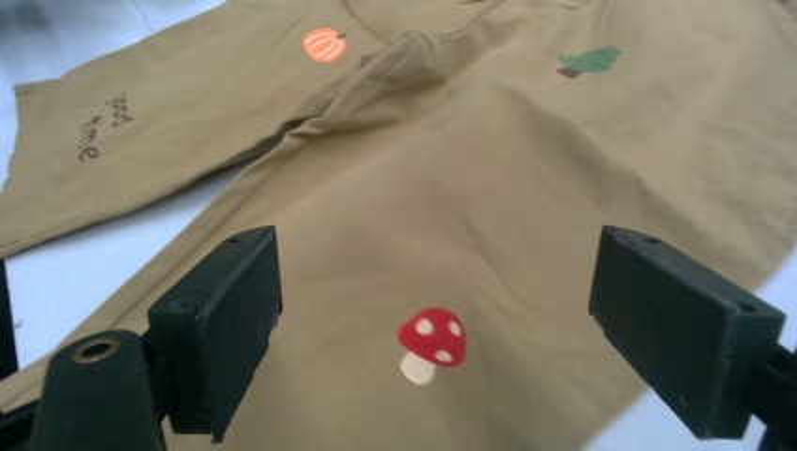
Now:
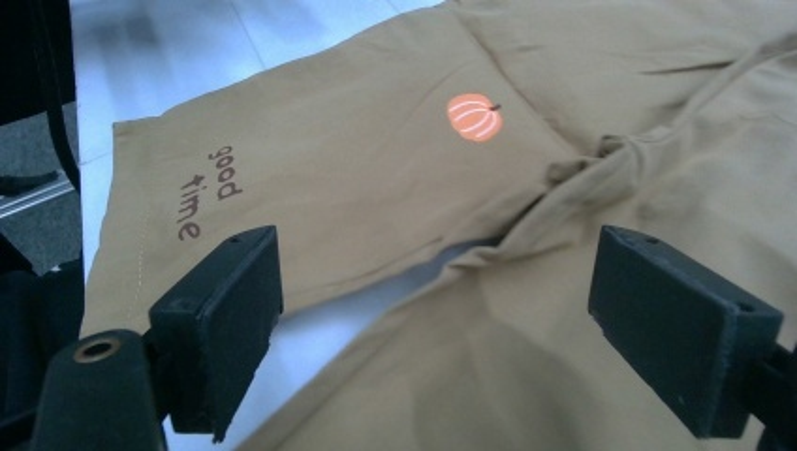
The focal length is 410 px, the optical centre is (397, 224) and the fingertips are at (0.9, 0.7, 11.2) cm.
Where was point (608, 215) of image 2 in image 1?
[424, 98]
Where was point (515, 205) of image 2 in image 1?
[336, 88]
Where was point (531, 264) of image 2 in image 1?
[360, 136]
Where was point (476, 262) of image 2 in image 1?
[309, 130]
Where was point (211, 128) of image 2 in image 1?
[106, 82]
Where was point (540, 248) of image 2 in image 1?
[364, 120]
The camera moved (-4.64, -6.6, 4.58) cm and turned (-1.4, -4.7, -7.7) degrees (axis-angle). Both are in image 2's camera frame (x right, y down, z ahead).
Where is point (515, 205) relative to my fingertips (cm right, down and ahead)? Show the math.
Match in image 1: (336, 88)
Lens distortion: small
Without the rotation = (336, 88) rotated by (1.4, 4.7, 7.7) degrees = (389, 73)
Parallax in y = 73 − 205 = -132 px
Pixels from centre = 73 − 224 = -151 px
Depth = (focal length × move down − pixels from centre × move ahead) / parallax = (410 × (-6.6) − (-151) × 4.58) / (-132) = (-2706 − (-691.58)) / (-132) = -2014.42 / (-132) = 15.3 cm
Right of the camera = (x − centre x) × depth / focal length = (515 − 397) × 15.3 / 410 = 4.4 cm
Down from the camera = (y − centre y) × depth / focal length = (205 − 224) × 15.3 / 410 = -0.7 cm
From the fingertips = (right, down, depth) − fingertips = (4.4, -0.7, 15.3) − (0.9, 0.7, 11.2) = (3.5, -1.4, 4.1) cm
Would closing now pinch that exact spot? no
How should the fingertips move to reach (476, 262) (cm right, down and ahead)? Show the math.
Match in image 1: (309, 130)
Lens distortion: small
Without the rotation = (309, 130) rotated by (1.4, 4.7, 7.7) degrees = (357, 112)
Parallax in y = 112 − 262 = -150 px
Pixels from centre = 112 − 224 = -112 px
Depth = (focal length × move down − pixels from centre × move ahead) / parallax = (410 × (-6.6) − (-112) × 4.58) / (-150) = (-2706 − (-512.96)) / (-150) = -2193.04 / (-150) = 14.6 cm
Right of the camera = (x − centre x) × depth / focal length = (476 − 397) × 14.6 / 410 = 2.8 cm
Down from the camera = (y − centre y) × depth / focal length = (262 − 224) × 14.6 / 410 = 1.4 cm
From the fingertips = (right, down, depth) − fingertips = (2.8, 1.4, 14.6) − (0.9, 0.7, 11.2) = (1.9, 0.7, 3.4) cm
Would closing now pinch that exact spot? no
